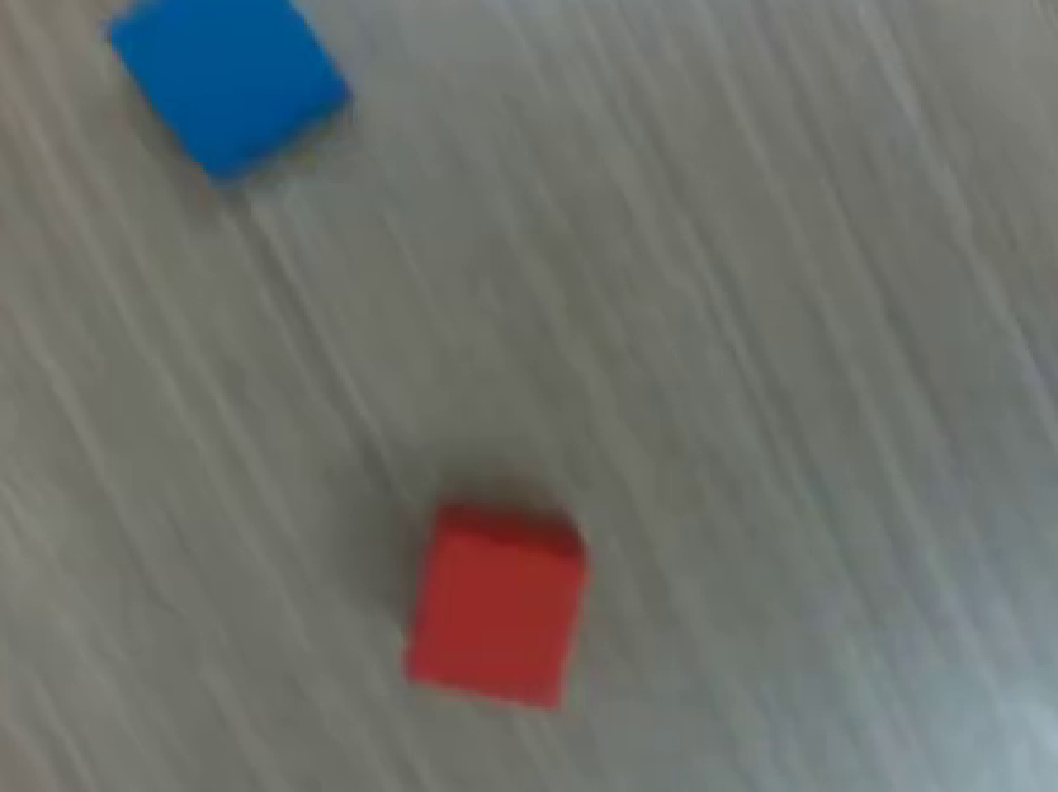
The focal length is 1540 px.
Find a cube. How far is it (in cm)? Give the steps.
Position in the image: (219, 52)
Edges: (158, 109), (298, 13)
Size in pixels = √((298 - 158)² + (109 - 13)²) = 170 px
Physical size ≈ 2.5 cm
Distance from the camera = focal length × physical size / size in pixels = 1540 × 2.5 / 170 = 22.6 cm
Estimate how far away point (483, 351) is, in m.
0.261
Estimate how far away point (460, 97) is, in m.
0.254
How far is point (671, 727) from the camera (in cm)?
27.2
